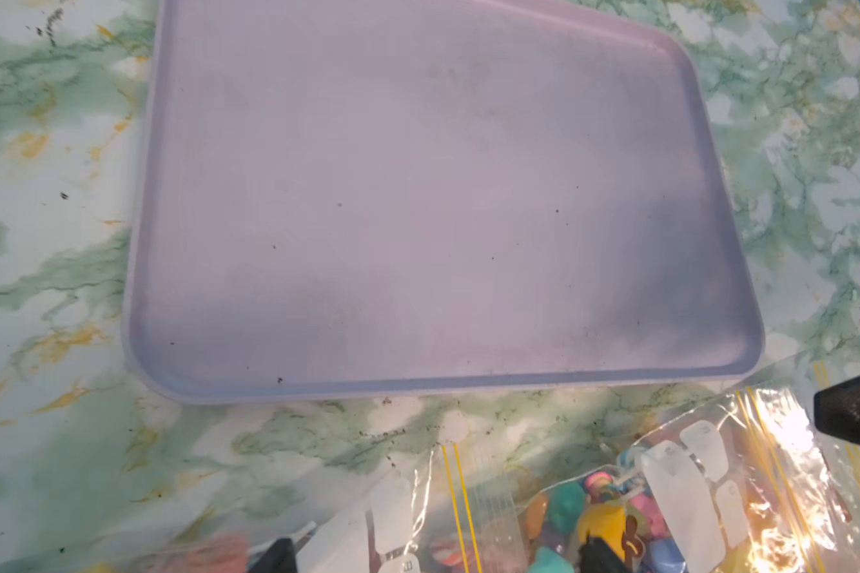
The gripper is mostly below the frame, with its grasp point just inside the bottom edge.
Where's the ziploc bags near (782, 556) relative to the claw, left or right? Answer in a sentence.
Relative to my fingers, the ziploc bags near (782, 556) is on my right.
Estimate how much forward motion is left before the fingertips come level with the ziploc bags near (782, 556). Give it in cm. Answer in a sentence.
The approach depth from the fingertips to the ziploc bags near (782, 556) is about 8.4 cm.
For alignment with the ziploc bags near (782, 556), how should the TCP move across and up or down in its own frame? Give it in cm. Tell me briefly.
You'd move 18.0 cm to the right and 11.6 cm down.
